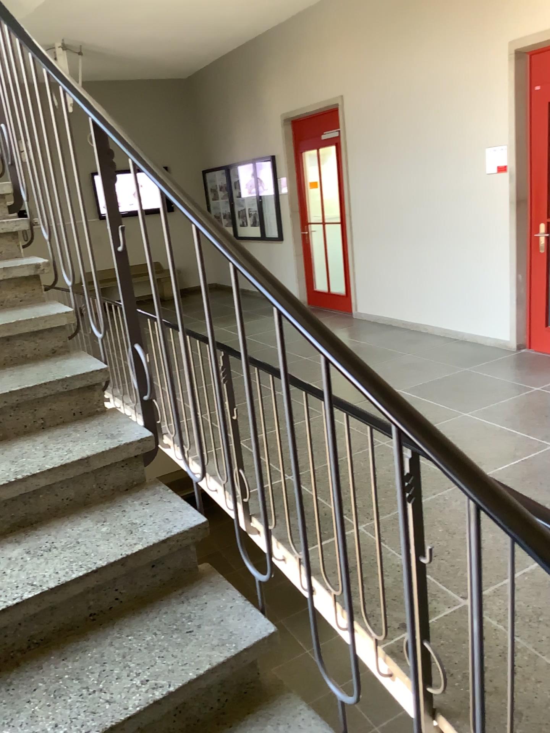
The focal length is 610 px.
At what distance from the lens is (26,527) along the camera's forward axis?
1.67 metres

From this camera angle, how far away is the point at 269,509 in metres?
2.76

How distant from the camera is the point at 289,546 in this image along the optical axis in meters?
2.73

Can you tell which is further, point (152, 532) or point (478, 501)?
point (152, 532)

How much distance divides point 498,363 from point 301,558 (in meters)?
2.91

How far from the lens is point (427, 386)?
4547mm

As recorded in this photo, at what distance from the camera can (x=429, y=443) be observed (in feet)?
3.07

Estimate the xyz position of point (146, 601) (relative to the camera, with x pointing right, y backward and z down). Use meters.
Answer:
(-0.33, -1.55, 0.62)

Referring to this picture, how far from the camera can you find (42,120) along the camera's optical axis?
2.07 metres

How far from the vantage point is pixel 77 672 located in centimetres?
133

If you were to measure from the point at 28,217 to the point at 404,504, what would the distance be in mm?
2165

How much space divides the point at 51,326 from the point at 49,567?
989mm

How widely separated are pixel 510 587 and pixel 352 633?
2.92 ft

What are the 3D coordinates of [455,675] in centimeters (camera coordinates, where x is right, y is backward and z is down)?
(52, -174, 91)

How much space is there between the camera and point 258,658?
147cm

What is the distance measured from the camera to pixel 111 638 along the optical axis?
1.42 meters

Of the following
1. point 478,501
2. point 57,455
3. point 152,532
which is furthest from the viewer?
point 57,455

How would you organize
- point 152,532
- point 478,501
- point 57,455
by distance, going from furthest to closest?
point 57,455
point 152,532
point 478,501

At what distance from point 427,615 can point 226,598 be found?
65 cm

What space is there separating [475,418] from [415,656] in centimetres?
240

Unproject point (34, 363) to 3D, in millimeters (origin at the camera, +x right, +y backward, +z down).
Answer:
(-837, -2125, 18)
